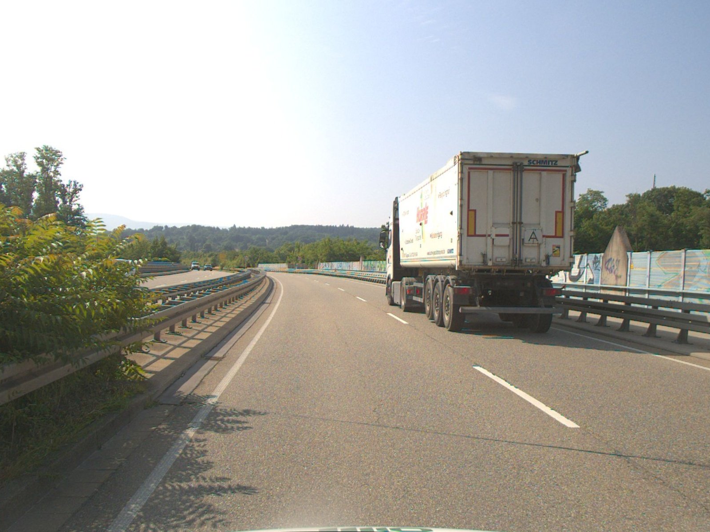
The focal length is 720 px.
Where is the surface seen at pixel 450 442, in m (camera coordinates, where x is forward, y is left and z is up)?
(6.30, -0.83, -1.47)

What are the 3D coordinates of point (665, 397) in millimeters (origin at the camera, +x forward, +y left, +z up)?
(8640, -3698, -1498)

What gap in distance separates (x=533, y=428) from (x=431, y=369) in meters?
3.72

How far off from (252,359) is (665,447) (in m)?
6.74

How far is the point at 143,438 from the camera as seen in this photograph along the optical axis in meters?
6.32

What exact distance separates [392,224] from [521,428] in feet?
68.8

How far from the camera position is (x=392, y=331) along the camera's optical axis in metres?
16.4

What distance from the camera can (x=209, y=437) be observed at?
6346 millimetres

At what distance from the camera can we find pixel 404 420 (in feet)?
23.3

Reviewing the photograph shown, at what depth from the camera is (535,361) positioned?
38.0 feet

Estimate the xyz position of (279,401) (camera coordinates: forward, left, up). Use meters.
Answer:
(8.03, 0.85, -1.45)

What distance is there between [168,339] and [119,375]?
173 inches

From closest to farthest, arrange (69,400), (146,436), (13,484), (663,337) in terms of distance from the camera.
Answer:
(13,484) → (146,436) → (69,400) → (663,337)

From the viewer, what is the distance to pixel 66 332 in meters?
5.84

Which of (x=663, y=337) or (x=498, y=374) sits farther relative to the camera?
(x=663, y=337)

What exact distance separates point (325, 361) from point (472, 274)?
655cm

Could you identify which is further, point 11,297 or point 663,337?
point 663,337

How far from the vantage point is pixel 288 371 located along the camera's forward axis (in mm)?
10169

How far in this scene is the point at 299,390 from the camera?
28.6ft

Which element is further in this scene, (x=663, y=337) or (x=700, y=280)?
(x=700, y=280)

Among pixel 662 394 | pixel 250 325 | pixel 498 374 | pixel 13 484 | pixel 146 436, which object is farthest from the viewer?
pixel 250 325

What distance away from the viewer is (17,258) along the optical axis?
5549 mm

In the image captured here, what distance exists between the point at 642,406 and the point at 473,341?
21.7 feet
